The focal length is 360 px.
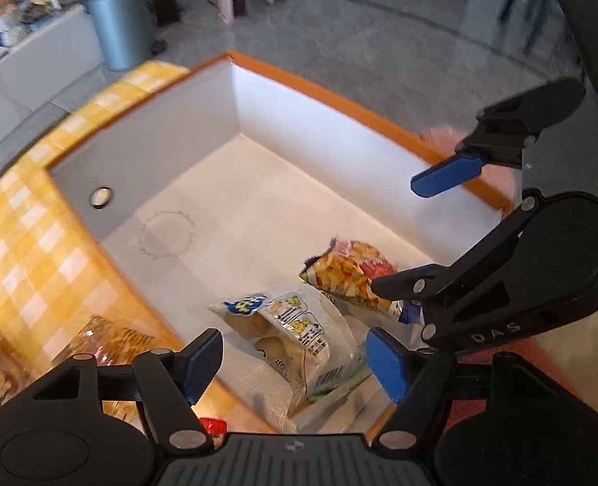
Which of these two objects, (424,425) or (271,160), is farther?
(271,160)

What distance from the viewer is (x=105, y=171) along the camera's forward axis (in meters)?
0.283

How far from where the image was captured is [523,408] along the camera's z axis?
60mm

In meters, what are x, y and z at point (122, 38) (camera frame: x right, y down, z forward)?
(-0.717, -0.842, 1.162)

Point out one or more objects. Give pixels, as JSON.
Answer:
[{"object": "clear bun packet", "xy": [297, 338]}]

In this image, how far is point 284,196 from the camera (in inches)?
13.23

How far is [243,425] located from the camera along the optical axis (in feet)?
0.739

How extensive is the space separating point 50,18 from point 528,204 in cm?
173.4

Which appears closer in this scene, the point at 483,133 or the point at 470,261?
the point at 470,261

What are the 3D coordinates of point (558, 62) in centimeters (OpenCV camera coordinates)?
(165.1, -115.6, 161.1)

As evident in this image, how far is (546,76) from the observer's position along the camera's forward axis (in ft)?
4.753

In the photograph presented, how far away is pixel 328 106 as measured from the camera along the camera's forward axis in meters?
0.293

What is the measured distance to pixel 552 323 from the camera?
9.0cm

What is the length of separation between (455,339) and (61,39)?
164.0cm

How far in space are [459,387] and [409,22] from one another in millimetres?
2010

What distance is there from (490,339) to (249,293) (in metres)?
0.203

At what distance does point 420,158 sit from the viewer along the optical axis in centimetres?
26.4

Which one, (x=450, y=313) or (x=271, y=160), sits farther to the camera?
(x=271, y=160)
